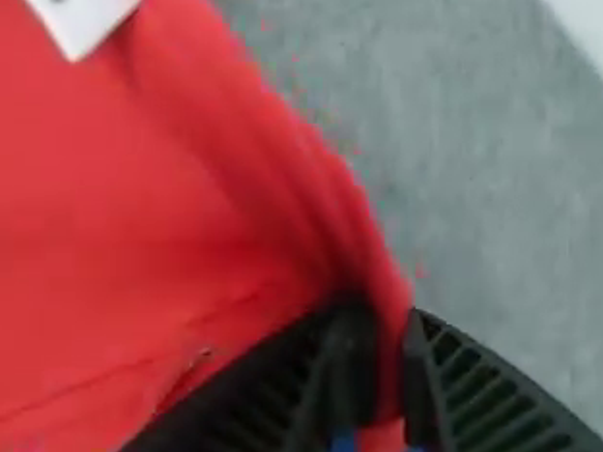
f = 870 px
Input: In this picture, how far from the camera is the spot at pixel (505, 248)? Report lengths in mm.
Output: 393
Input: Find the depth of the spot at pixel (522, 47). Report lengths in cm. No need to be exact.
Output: 41
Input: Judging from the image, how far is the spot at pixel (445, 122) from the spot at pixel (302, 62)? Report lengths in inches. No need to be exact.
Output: 3
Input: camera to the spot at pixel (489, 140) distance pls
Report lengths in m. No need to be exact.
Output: 0.40
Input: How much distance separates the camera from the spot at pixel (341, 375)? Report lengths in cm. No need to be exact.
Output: 12
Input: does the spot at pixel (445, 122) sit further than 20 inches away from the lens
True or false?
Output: False.
